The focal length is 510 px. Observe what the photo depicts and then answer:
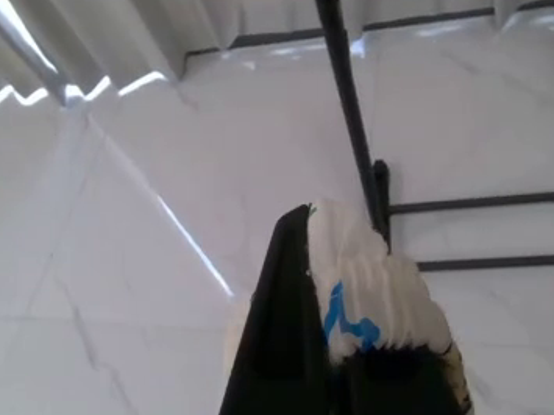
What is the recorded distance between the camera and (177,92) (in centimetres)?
154.5

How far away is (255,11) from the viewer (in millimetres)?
1499

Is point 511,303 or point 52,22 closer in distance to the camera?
point 511,303

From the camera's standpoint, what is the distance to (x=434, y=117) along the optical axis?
4.003 ft

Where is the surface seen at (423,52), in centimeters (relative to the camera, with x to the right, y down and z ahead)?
(38.8, -40.6, 135.4)

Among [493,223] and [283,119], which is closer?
[493,223]

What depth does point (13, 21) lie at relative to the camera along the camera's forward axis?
1482 mm

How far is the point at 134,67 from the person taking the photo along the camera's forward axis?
5.196ft

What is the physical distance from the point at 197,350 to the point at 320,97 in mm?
736

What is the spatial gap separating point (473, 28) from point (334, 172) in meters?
0.56

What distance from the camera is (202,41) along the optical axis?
157.1cm

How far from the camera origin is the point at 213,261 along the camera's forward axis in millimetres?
1152

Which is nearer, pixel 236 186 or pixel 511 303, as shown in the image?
pixel 511 303

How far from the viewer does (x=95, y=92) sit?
1642mm

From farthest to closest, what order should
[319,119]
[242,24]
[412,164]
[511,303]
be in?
[242,24] → [319,119] → [412,164] → [511,303]

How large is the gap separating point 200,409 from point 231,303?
0.22 meters

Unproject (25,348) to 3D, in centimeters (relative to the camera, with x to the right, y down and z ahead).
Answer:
(-58.0, 32.9, 114.1)

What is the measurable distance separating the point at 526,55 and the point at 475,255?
1.890 ft

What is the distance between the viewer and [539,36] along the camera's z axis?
1275mm

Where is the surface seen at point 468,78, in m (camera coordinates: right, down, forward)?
(0.473, -0.314, 1.261)

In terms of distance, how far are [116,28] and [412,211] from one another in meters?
1.00

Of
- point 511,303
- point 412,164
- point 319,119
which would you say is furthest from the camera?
point 319,119

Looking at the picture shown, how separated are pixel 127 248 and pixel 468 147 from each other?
33.01 inches
